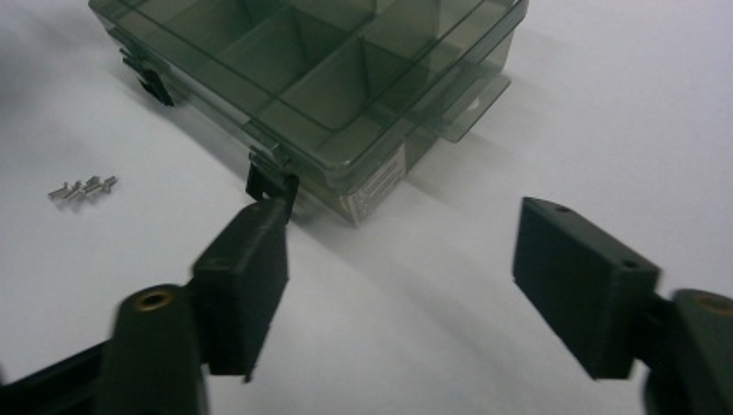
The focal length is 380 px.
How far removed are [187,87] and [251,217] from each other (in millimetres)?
124

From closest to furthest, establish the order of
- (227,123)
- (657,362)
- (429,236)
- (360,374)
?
(657,362) < (360,374) < (429,236) < (227,123)

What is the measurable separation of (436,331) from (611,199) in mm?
97

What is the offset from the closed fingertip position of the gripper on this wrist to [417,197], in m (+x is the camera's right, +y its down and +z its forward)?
(0.015, -0.011, 0.063)

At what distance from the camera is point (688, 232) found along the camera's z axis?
15.3 cm

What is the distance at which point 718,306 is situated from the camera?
6.2cm

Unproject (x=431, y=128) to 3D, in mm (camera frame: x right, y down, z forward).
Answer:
(26, -31, 151)

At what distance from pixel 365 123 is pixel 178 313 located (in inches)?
3.85

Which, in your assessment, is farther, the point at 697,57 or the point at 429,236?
the point at 697,57

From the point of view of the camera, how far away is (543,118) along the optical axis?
0.621 feet

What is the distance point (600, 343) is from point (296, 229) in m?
0.131

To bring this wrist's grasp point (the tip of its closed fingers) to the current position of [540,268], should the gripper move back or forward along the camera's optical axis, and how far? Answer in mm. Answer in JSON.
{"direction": "back", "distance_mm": 24}

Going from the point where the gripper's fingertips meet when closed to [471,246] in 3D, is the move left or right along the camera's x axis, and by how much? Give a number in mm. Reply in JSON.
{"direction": "right", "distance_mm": 36}

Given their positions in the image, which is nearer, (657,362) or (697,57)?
(657,362)

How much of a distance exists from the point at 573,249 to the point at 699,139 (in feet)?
0.503

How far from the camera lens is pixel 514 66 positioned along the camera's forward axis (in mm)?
209

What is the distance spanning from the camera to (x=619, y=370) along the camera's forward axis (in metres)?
0.071

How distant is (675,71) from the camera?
7.65 inches

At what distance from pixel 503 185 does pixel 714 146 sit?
9.7 cm

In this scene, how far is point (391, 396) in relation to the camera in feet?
0.449

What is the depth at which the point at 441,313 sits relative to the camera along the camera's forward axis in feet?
0.488

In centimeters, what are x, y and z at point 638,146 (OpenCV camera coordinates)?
(12.8, -2.9, 17.5)

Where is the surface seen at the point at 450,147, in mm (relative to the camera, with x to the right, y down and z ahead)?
(42, -29, 187)

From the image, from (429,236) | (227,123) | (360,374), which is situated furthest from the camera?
(227,123)

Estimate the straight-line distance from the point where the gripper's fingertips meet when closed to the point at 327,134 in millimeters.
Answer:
49

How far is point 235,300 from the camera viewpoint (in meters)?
0.067

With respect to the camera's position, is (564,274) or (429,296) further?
(429,296)
